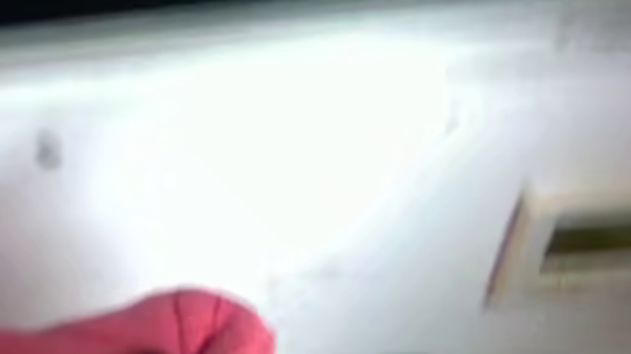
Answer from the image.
1. Tell me how far into the scene the surface at column 77, row 212 sits, measured from the camera. Round it.
47 centimeters.
2. please estimate depth for the surface at column 129, row 198
Round it.
46 centimeters.
3. The surface at column 102, row 298 vs the surface at column 344, row 51: is the first one nearer the camera?
Nope.
4. what depth is the surface at column 79, row 151 at
Round it.
43 centimeters.
5. Give the 3D distance separating the surface at column 102, row 298 and the surface at column 22, row 243. Round it.
9 centimeters.
6. Length of the straight line joining the surface at column 344, row 51 and the surface at column 79, row 151? Round it.
19 centimeters.
7. distance camera the surface at column 22, row 243
Round it.
48 centimeters.
8. Distance from camera to the surface at column 512, row 122: does it exceed 70 centimeters?
Nope.
